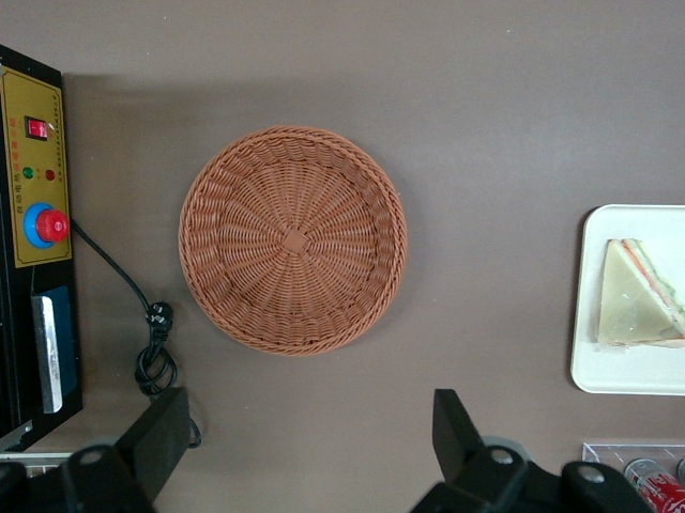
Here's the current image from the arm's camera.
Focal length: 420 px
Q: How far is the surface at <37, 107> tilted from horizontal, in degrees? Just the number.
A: 88
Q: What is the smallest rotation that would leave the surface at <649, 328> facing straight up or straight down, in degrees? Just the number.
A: 53
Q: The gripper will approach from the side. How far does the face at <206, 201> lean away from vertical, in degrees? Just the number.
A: 39
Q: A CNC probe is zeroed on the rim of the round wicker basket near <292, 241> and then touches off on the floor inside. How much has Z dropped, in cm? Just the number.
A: 4.2
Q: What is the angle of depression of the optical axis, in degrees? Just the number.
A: 82
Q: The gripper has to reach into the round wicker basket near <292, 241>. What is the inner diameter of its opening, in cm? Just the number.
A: 27.5
